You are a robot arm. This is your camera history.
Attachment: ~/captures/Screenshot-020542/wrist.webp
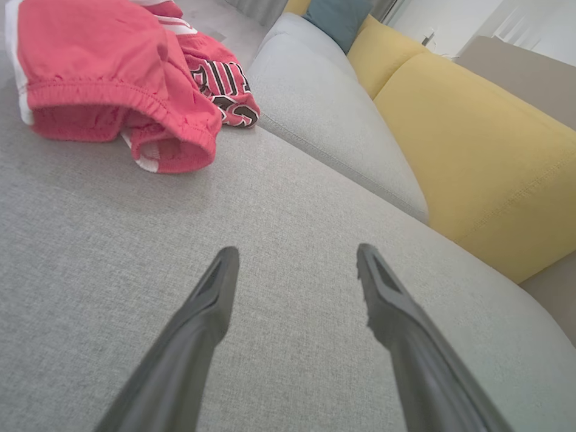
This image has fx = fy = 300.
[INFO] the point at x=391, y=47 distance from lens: 1.694 meters
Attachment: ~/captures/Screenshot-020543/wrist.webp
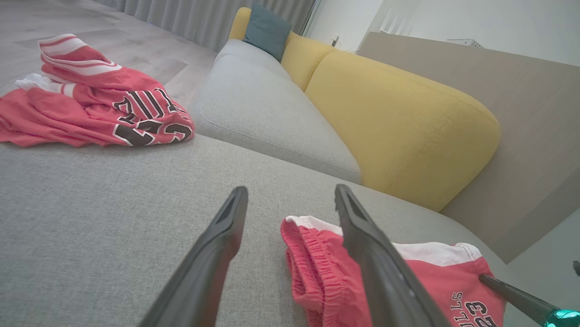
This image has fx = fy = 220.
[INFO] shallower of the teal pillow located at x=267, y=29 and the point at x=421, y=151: the point at x=421, y=151
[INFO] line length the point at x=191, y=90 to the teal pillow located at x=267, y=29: 1.324 meters
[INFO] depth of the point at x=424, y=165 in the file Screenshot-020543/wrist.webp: 0.647 meters
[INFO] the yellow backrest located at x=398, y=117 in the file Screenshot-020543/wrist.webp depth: 0.714 meters
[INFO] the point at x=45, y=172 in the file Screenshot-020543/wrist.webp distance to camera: 0.196 meters
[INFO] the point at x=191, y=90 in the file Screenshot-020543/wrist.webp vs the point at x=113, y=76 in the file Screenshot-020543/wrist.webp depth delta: 1.259 meters
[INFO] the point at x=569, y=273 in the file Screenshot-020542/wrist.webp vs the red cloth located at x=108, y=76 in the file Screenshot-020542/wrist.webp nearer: the red cloth located at x=108, y=76 in the file Screenshot-020542/wrist.webp
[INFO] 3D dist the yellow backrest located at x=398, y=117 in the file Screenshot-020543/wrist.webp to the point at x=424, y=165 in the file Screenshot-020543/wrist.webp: 0.175 meters
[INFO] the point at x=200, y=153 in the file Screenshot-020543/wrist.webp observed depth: 0.331 meters
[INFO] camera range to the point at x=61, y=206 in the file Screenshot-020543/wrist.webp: 0.177 meters
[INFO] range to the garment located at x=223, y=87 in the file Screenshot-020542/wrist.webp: 0.376 meters
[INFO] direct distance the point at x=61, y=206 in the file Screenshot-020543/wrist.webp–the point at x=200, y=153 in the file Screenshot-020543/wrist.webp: 0.174 meters
